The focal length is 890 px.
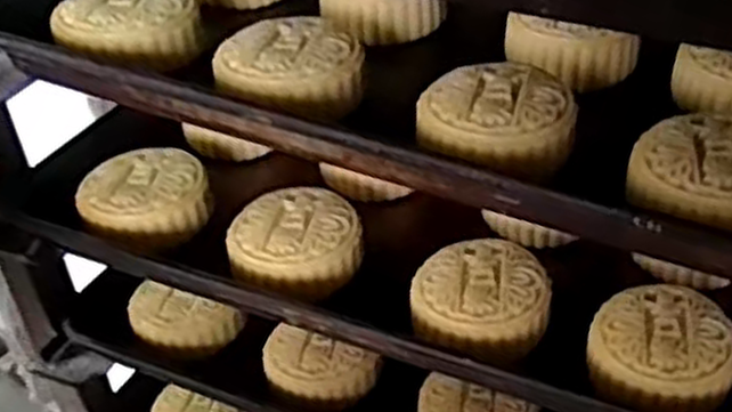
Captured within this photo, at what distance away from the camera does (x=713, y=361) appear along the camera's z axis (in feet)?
1.222

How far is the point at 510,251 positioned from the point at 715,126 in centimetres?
13.0

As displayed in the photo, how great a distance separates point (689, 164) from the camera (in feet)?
1.053

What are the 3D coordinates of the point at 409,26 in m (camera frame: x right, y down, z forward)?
(0.024, -0.093, 0.465)

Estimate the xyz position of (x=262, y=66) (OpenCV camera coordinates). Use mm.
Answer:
(-44, -61, 401)

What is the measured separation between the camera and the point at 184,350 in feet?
1.813

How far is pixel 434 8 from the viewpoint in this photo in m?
0.469

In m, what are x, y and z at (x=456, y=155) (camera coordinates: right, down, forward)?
(0.037, -0.020, 0.355)

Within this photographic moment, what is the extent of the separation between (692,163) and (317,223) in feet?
0.674

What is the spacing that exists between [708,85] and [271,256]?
8.82 inches

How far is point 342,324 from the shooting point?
0.415m

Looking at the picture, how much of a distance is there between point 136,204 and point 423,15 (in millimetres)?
180

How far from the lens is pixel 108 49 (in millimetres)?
430

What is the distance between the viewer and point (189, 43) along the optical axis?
45.0 cm

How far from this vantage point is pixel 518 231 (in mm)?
477

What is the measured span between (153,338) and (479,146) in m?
0.280

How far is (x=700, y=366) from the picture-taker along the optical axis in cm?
37.1

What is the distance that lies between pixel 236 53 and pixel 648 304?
8.64 inches
